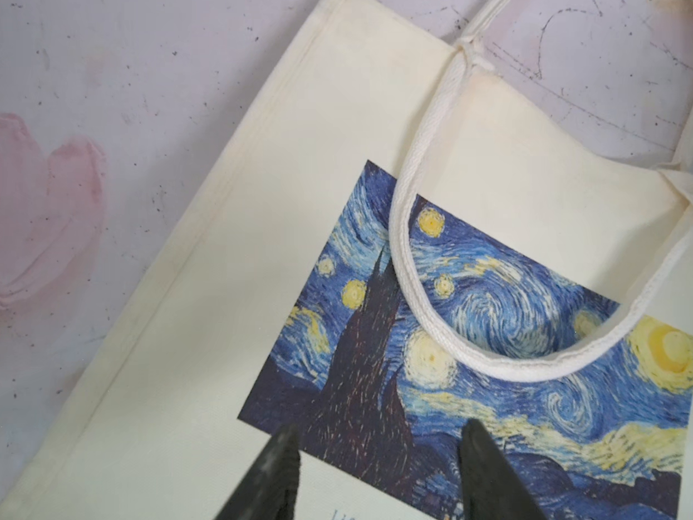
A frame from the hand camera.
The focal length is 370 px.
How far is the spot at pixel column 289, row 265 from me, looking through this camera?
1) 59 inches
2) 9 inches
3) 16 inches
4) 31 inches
2
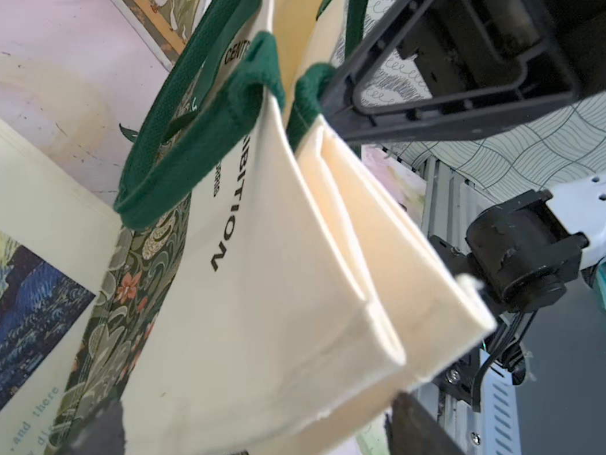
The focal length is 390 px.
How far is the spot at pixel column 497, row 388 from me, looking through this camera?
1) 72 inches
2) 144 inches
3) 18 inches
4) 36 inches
3
